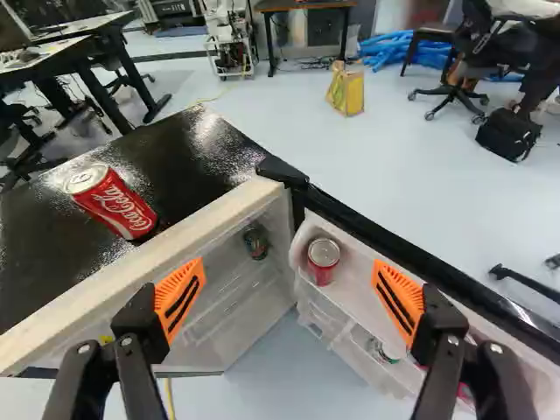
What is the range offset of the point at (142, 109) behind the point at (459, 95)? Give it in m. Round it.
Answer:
0.4
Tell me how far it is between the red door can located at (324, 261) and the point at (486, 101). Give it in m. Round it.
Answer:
2.6
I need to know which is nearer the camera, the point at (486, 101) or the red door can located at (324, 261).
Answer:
red door can located at (324, 261)
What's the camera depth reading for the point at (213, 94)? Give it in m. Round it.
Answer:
2.4
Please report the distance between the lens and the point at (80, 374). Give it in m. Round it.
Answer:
0.1
